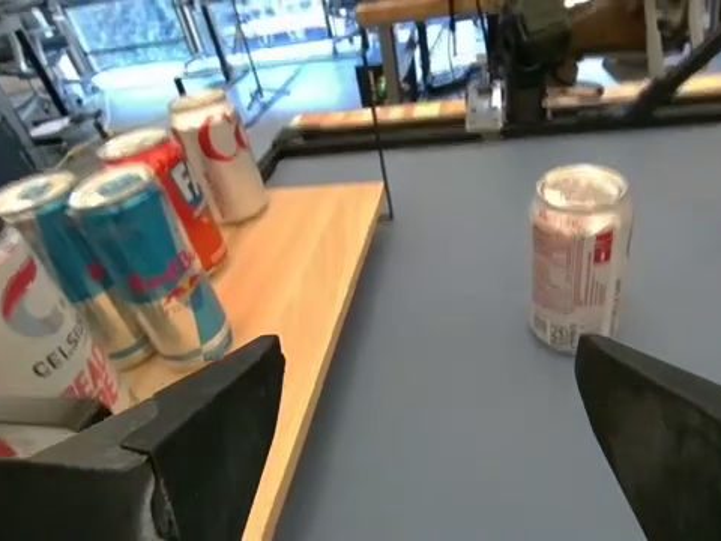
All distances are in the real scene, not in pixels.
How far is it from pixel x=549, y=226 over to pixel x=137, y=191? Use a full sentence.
The 3D distance between pixel x=549, y=226 and pixel x=137, y=191 comes to 247 millimeters.
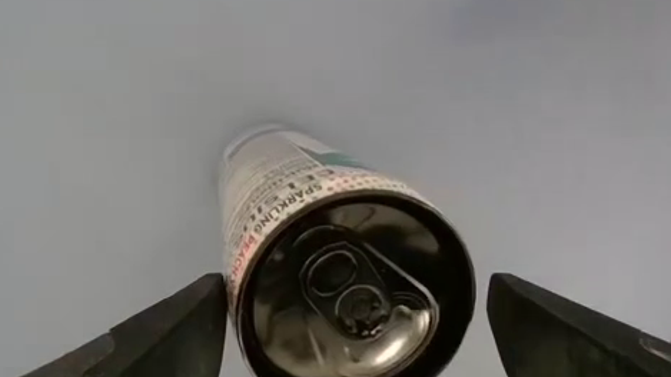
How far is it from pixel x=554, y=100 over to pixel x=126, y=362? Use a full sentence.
The 3D distance between pixel x=554, y=100 and pixel x=126, y=362 comes to 292 millimeters.
